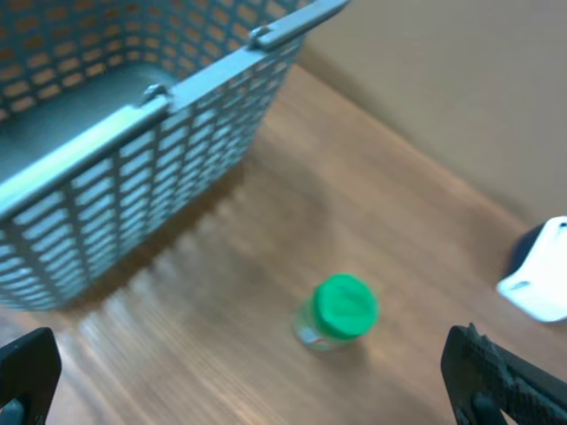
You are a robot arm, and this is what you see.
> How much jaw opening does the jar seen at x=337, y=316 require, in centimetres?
6.1 cm or so.
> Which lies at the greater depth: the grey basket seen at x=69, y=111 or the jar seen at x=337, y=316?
The grey basket is further.
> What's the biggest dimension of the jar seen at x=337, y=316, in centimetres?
I make the jar seen at x=337, y=316 about 9.7 cm.
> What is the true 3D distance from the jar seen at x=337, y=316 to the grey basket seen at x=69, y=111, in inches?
It's about 17.1 in.
